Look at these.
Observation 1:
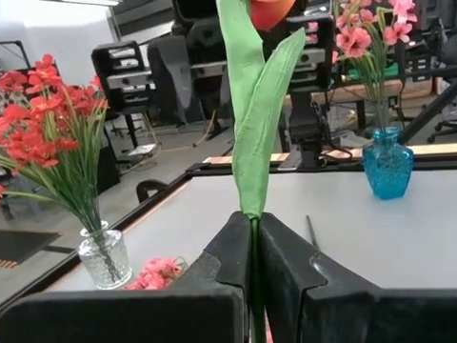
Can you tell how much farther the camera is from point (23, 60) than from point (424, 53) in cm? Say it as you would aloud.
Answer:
One hundred fifty-five centimetres
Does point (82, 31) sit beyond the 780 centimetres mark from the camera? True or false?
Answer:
False
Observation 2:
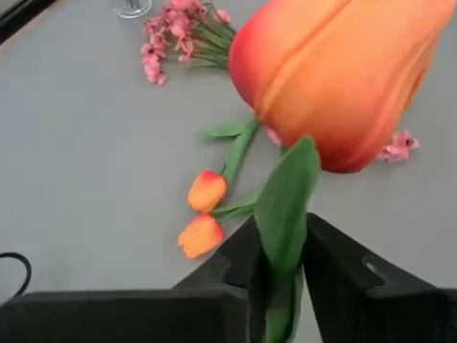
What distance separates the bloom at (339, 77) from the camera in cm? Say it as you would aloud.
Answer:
Eight centimetres
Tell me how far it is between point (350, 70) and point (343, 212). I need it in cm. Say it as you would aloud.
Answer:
Twenty-seven centimetres
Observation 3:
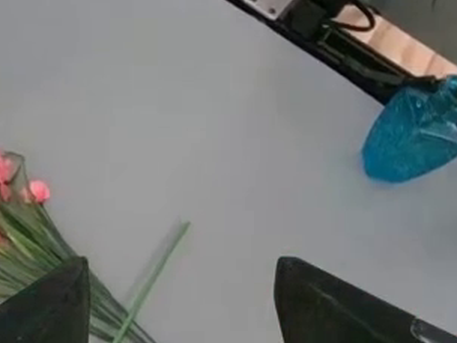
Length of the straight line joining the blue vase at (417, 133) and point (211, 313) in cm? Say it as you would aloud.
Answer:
Twenty-nine centimetres
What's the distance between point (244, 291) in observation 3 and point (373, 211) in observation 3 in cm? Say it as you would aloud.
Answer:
Nineteen centimetres
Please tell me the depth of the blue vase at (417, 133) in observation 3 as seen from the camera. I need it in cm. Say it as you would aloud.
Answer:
Fifty-four centimetres
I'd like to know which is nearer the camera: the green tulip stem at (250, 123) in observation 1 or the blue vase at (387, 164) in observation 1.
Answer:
The green tulip stem
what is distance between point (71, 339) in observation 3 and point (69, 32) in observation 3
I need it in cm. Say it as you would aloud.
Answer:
Fifty-one centimetres
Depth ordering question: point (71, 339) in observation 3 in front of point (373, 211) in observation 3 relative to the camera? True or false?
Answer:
True
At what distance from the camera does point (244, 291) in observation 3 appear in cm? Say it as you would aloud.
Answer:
Forty-four centimetres
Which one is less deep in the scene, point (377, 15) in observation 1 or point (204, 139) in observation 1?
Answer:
Point (377, 15) in observation 1
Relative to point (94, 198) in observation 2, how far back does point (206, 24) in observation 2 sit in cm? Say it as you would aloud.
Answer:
Eight centimetres
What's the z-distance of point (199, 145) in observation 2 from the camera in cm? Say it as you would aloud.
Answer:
Thirty-eight centimetres
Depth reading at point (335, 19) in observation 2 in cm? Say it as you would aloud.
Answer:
Eight centimetres
